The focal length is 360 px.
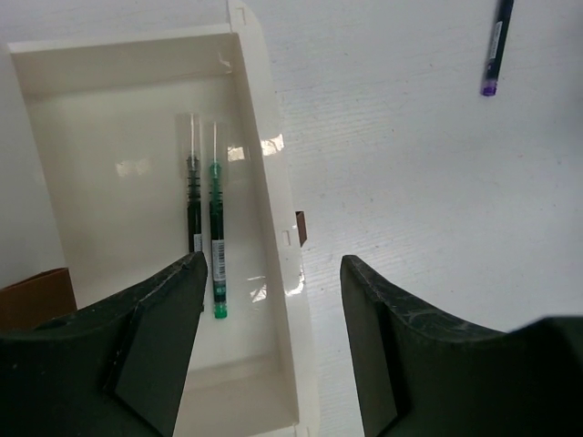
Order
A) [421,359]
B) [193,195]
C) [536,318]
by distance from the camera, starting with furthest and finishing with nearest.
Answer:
1. [536,318]
2. [193,195]
3. [421,359]

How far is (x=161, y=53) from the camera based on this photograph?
0.671 feet

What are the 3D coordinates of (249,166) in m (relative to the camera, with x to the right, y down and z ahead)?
(-0.027, -0.042, 0.272)

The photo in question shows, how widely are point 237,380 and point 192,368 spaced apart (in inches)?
1.44

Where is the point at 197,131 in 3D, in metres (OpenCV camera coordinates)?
(-0.064, -0.067, 0.263)

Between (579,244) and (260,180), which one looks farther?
(579,244)

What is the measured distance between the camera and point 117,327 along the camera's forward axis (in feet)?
0.250

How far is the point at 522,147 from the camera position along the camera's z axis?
1.014 ft

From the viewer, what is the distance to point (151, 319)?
93 mm

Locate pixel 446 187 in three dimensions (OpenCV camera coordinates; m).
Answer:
(0.137, -0.029, 0.301)

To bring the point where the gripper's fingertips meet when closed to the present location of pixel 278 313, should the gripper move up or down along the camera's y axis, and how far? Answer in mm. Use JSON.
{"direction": "down", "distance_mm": 50}

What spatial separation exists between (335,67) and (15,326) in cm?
25.6

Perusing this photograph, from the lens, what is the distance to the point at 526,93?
0.305m

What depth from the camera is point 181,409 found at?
25.1 cm

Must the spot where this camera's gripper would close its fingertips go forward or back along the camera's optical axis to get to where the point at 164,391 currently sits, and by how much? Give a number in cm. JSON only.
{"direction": "back", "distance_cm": 4.6}

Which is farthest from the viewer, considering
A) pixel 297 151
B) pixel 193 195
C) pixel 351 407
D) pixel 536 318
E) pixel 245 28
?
pixel 536 318

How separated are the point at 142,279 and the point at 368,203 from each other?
18.5cm

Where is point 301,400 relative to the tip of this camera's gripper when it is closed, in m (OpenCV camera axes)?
(0.015, 0.092, 0.067)

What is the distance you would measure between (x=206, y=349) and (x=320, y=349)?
9.3 centimetres

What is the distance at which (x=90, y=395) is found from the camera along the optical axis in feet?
0.217

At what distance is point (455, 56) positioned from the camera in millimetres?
291

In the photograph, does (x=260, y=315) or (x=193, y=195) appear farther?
(x=260, y=315)

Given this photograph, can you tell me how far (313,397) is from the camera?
0.714ft

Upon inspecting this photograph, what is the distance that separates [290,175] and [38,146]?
17.8 centimetres

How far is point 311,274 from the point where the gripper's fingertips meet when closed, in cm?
14.4

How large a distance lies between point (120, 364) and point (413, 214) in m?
0.266

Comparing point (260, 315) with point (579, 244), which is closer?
point (260, 315)
